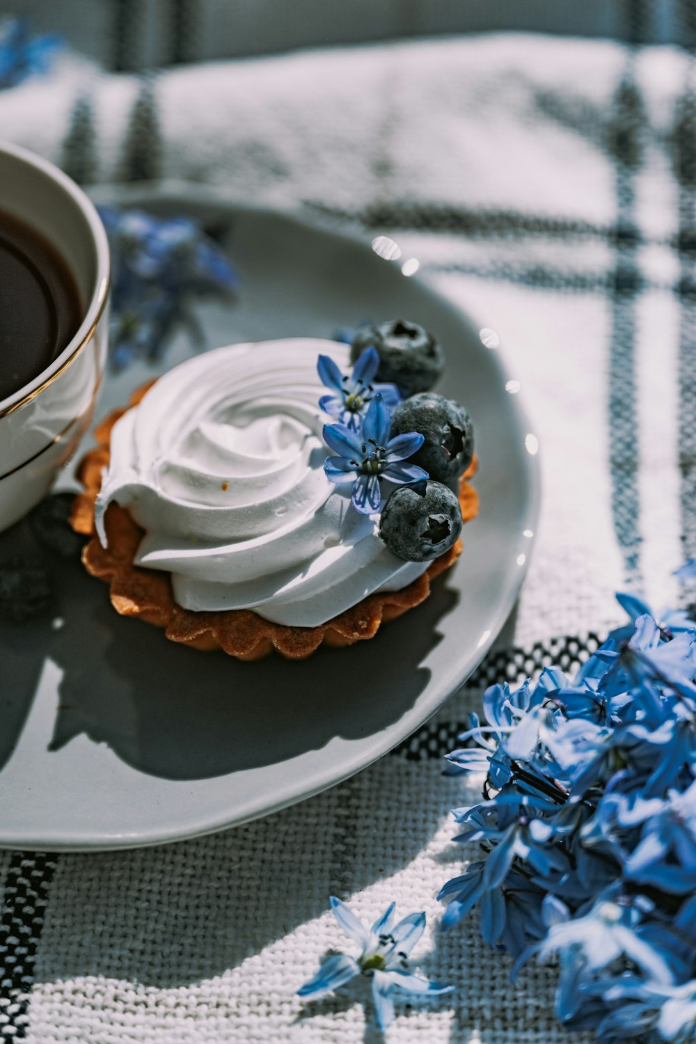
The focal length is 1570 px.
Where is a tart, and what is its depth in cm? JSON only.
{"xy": [240, 511], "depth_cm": 27.7}
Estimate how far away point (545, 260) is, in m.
0.364
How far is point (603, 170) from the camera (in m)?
0.380
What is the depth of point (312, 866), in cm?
27.6
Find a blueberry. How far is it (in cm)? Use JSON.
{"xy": [401, 354], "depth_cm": 28.9}
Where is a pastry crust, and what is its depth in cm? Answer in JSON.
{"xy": [230, 622], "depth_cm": 28.0}
